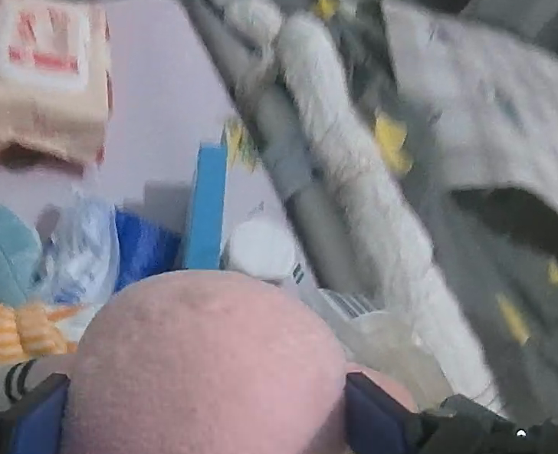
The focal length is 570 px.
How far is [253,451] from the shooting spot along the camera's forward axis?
11.0cm

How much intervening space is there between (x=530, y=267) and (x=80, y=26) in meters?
0.534

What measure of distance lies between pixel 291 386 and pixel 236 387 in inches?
0.49

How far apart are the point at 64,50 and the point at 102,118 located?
75 millimetres

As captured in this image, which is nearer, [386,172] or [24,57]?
[24,57]

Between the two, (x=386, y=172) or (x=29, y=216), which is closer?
(x=29, y=216)

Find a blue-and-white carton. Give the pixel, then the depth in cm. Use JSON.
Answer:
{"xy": [205, 212], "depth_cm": 37.8}

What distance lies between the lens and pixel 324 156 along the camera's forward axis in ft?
1.677

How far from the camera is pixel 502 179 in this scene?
578 mm

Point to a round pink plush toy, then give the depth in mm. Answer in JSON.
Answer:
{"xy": [201, 403], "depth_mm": 112}

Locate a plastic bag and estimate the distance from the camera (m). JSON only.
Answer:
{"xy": [79, 250], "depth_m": 0.341}

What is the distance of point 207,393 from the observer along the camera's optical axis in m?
0.113

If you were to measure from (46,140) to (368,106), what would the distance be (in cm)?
30.7

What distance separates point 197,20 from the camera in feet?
2.109

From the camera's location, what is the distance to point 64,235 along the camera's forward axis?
0.348 m

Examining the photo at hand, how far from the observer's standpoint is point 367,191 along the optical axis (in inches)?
19.18

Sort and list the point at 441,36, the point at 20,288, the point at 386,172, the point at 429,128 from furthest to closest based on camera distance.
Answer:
the point at 441,36 > the point at 429,128 > the point at 386,172 > the point at 20,288

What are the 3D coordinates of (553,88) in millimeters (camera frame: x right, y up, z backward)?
(450, 225, -843)

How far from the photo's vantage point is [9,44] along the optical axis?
16.07 inches

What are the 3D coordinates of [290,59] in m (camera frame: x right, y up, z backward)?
(0.014, 0.167, -0.559)
